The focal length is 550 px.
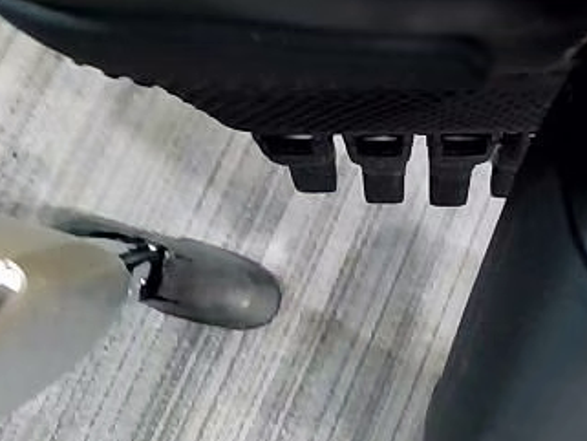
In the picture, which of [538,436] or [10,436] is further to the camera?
[10,436]

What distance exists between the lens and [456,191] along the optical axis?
0.650ft

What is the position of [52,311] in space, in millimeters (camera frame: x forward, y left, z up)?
(288, 108, -43)

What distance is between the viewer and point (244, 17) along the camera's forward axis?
0.208ft

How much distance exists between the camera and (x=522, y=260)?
0.075m

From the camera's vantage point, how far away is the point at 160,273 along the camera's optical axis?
1.695ft

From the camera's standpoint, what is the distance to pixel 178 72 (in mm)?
78

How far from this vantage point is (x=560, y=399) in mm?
76

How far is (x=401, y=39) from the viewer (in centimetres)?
6.1

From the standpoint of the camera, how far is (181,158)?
1.803ft

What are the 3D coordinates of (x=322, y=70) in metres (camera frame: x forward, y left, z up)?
(0.071, -0.004, 0.019)

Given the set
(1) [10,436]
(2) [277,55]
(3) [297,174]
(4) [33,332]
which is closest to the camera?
(2) [277,55]

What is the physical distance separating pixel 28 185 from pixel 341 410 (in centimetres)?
34.5

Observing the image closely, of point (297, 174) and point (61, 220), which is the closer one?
point (297, 174)

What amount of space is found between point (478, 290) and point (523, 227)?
18 mm

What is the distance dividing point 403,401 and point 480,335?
0.515 metres

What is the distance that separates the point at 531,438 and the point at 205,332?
19.09 inches

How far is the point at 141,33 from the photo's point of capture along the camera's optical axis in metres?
0.069

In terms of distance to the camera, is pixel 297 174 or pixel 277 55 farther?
pixel 297 174

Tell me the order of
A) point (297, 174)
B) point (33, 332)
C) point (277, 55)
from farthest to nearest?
point (33, 332), point (297, 174), point (277, 55)

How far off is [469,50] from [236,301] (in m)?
0.485

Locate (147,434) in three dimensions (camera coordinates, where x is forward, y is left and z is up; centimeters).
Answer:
(53.8, 12.8, -19.4)

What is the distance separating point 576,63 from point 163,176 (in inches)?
19.93
